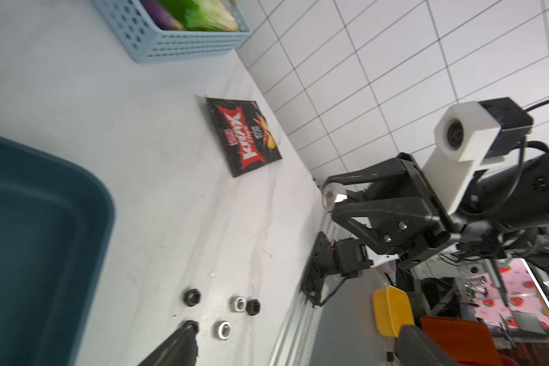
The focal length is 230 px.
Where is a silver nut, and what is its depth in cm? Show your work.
Pixel: (334, 192)
Edges: (322, 202), (344, 186)
Size in pixels = √((344 - 322)² + (202 - 186)²) = 27 px
True size ≈ 2.5 cm
Depth = focal length × true size / size in pixels = 230 × 2.5 / 27 = 21.3 cm
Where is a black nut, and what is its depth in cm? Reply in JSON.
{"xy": [191, 295], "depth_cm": 34.4}
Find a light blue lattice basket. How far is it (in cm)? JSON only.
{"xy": [153, 44], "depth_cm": 35.3}
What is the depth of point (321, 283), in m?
0.61
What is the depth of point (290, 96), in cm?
69.9
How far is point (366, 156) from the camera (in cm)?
72.4
